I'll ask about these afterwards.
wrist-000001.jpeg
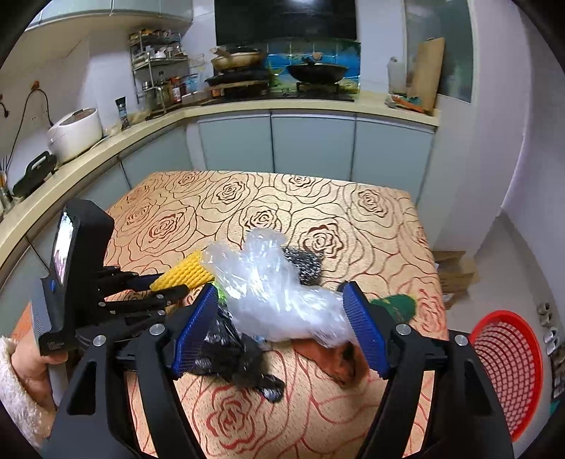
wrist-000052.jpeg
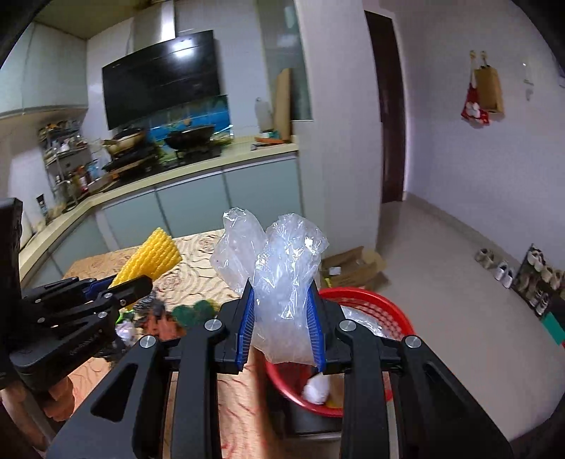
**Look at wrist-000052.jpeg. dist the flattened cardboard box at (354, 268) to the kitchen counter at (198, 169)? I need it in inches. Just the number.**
35.4

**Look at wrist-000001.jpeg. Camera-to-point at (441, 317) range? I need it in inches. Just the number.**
7.2

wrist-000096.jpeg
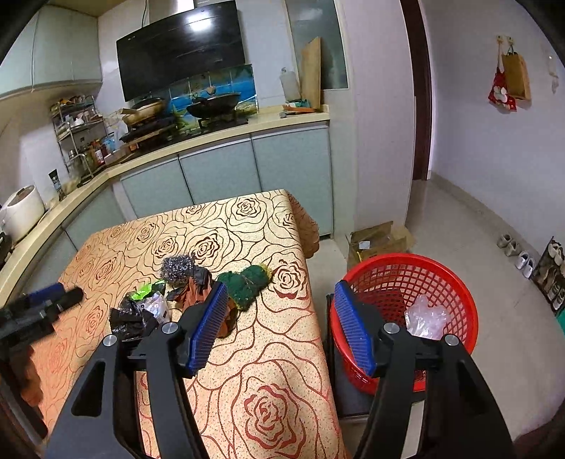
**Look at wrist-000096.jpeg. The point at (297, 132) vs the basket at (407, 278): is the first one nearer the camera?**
No

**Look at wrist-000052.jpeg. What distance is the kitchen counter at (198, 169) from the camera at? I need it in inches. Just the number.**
38.0

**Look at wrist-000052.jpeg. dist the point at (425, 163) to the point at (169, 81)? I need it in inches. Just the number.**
88.7

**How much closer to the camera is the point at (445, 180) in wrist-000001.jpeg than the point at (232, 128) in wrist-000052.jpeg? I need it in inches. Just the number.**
28.2

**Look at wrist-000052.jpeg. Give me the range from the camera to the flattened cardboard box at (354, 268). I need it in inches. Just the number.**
40.4

